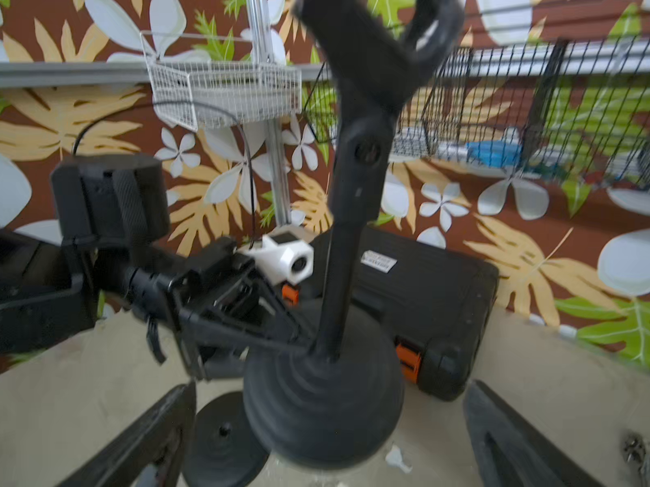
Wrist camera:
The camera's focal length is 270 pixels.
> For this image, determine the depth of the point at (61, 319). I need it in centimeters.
20.0
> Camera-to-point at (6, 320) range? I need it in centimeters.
18.2
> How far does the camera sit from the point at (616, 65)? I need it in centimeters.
31.4
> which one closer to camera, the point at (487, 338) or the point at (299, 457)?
point at (299, 457)
